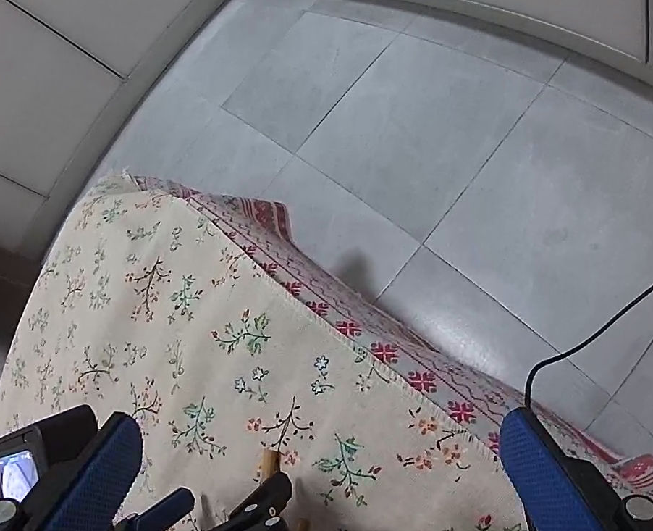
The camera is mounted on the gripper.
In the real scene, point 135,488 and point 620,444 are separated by 47.2 cm, point to point.
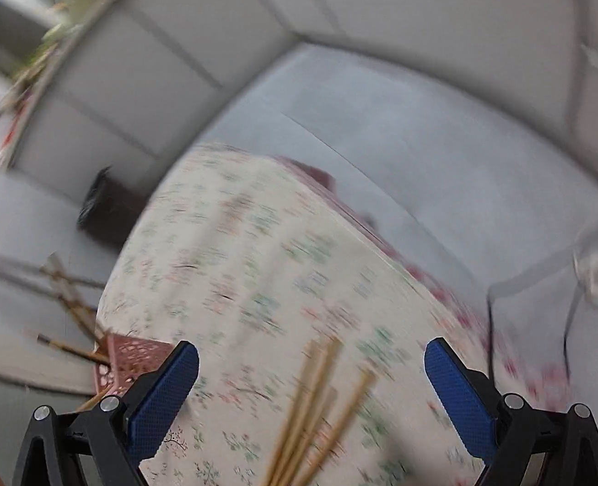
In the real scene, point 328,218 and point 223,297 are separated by 15.7 cm, point to point.
